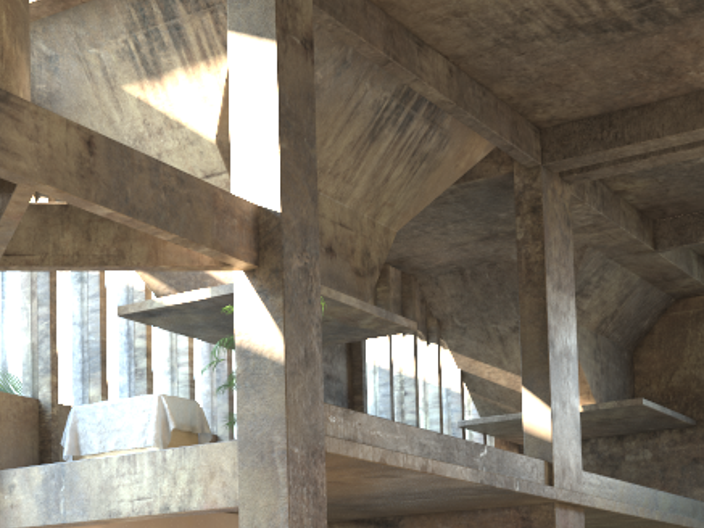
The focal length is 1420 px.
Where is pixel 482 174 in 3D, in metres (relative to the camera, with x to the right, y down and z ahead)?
(1.94, -1.28, 22.03)

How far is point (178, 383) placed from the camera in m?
20.4

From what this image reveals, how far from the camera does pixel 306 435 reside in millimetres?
14382

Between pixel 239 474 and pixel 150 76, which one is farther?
pixel 150 76

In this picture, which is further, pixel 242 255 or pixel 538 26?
pixel 538 26

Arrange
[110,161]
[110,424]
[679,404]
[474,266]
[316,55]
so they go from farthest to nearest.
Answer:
[679,404], [474,266], [316,55], [110,424], [110,161]

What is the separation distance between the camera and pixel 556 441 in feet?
67.5

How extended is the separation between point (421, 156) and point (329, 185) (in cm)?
176

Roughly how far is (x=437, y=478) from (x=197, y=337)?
4.33 metres

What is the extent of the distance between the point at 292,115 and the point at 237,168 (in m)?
0.78

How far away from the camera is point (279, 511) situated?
548 inches

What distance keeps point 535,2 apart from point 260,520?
7.36m

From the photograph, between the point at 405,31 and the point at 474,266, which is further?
the point at 474,266

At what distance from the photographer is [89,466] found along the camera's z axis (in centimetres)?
1580

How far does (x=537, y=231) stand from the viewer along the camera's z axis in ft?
70.0

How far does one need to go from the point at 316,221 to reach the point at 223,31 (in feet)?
9.09

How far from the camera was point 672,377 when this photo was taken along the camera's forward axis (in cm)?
2927

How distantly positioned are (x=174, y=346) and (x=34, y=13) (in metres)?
5.29

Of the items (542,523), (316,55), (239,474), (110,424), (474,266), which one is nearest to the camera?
(239,474)

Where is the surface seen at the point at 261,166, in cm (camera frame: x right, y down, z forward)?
(-93, -96, 1493)

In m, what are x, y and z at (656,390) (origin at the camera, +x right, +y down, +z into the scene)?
(6.24, 2.59, 29.37)

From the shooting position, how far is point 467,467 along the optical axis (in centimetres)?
1756

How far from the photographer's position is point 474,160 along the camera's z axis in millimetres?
21456
